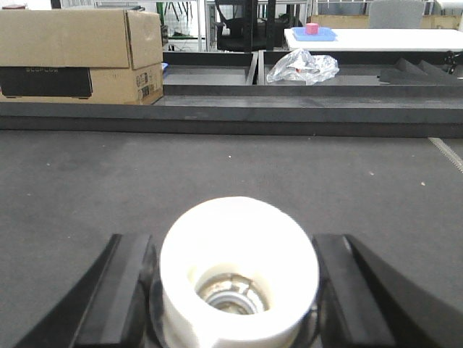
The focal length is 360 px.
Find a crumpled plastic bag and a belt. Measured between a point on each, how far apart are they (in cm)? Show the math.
Crumpled plastic bag: pixel (303, 65), depth ~ 150.3 cm
Belt: pixel (109, 182), depth ~ 72.8 cm
Offset in the image plane ~ 70.7 cm
Depth offset = 150.3 - 72.8 = 77.5 cm
Distance = sqrt(offset in the image plane**2 + depth offset**2) = sqrt(70.7**2 + 77.5**2) = 104.9 cm
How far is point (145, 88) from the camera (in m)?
0.964
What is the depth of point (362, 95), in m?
1.168
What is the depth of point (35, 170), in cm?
77.3
